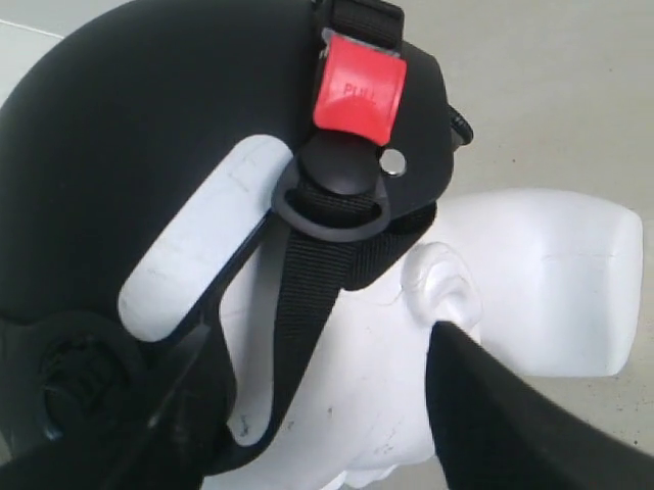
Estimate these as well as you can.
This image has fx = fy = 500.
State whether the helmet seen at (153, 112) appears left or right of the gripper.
left
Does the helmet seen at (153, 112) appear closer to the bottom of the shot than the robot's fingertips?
Nope.
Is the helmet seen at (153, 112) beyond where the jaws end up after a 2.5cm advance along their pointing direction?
Yep.
